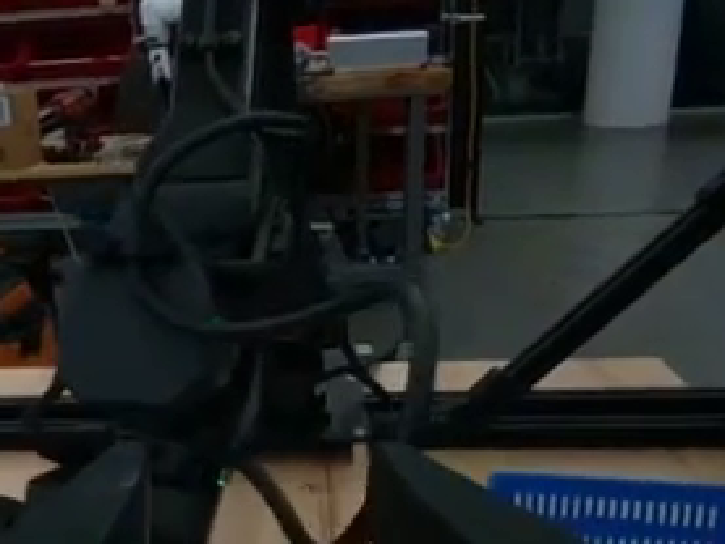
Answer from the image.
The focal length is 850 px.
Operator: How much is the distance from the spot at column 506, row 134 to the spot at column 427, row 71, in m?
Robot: approx. 3.220 m
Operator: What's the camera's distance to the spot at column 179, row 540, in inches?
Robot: approx. 13.2 in
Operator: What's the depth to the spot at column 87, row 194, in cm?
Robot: approx. 325.7 cm
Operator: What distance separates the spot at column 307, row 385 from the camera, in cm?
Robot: approx. 68.9 cm
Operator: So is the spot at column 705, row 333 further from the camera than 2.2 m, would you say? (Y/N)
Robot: Y
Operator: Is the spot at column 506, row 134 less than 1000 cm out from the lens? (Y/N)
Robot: Y
